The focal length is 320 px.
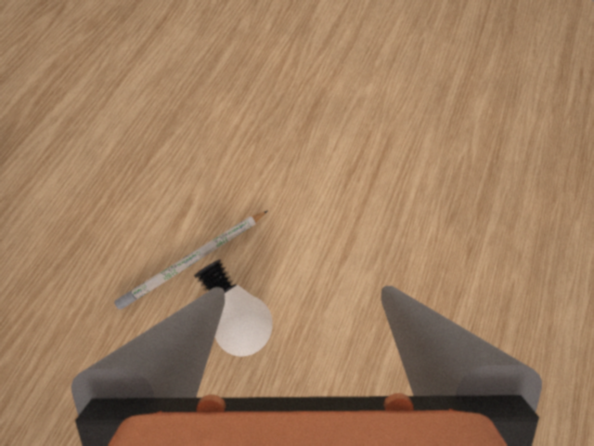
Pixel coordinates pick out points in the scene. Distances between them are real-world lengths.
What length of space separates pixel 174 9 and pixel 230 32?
0.060 metres

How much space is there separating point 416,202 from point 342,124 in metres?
0.118

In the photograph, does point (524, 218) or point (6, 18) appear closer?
point (6, 18)

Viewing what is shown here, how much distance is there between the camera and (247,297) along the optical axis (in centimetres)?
25.1

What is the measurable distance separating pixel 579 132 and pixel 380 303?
1.250ft

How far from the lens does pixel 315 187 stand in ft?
1.063

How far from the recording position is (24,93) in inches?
11.08

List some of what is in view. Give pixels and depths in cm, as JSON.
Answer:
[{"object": "pencil", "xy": [187, 261], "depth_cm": 27.2}, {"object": "bulb", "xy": [238, 313], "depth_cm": 23.8}]

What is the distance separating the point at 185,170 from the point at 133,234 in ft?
0.242

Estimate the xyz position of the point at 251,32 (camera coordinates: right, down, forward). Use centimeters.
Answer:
(-5.0, -21.0, 34.8)

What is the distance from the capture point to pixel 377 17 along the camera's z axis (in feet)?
1.293

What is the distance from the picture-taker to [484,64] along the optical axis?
41.7 cm

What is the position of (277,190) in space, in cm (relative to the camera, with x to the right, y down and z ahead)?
(-1.9, -3.2, 31.4)

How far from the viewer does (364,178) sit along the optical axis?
1.112 ft

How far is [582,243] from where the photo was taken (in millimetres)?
387

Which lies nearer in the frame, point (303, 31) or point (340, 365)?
point (340, 365)

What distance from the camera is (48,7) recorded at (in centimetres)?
30.3

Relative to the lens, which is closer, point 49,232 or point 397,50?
point 49,232
